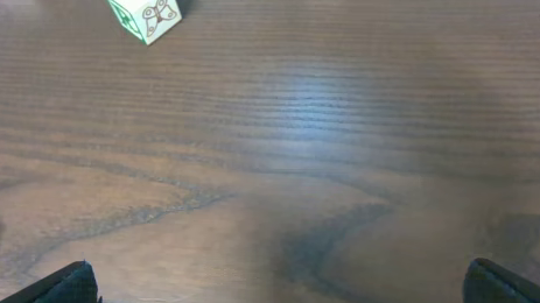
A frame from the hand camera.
Would you say point (531, 70) is behind point (397, 240), depth-wise, from the camera's view?
=> Yes
Find the real distance, not the image one, between point (394, 28) and point (531, 70). Give it in cm.
=> 8.0
Point (287, 235) and point (394, 28): which is further from the camera?
=> point (394, 28)
If I'm looking through this camera, how far away is point (236, 287) (cm)?
=> 17.2
Find the distance between point (311, 99) and the camera. Give it in cm.
=> 21.4
Depth of point (507, 298) from the viewer (cm)?
=> 7.4
